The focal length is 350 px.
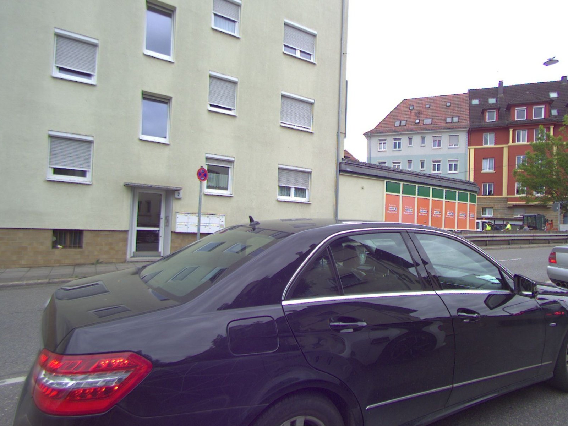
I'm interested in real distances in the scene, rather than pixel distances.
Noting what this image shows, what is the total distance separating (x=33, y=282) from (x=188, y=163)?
5656 mm

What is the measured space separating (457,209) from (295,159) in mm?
11341

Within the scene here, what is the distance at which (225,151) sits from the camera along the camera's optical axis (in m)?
13.1

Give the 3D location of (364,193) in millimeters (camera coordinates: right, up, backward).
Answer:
(3852, 899, -16494)

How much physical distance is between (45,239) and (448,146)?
48898mm

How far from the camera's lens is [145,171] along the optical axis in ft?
38.7

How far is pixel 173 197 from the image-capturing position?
12.2m

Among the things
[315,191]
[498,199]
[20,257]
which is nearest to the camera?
[20,257]

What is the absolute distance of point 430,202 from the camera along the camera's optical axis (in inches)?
743

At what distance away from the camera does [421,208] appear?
18.4 meters

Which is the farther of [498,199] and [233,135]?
[498,199]

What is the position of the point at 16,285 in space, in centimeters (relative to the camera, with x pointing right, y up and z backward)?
(-584, -154, -805)

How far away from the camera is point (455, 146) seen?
4749 centimetres

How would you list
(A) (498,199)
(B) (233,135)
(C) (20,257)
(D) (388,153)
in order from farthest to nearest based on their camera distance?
(D) (388,153), (A) (498,199), (B) (233,135), (C) (20,257)

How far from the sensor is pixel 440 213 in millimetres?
19219

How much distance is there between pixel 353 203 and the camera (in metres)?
16.2

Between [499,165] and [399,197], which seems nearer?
[399,197]

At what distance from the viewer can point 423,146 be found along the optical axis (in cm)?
4936

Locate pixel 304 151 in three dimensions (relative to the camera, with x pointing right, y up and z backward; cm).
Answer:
(87, 252, -1479)

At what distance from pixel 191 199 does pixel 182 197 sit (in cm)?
32

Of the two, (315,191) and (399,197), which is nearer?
(315,191)

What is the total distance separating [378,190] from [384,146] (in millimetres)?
37442

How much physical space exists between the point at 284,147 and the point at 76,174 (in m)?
7.26
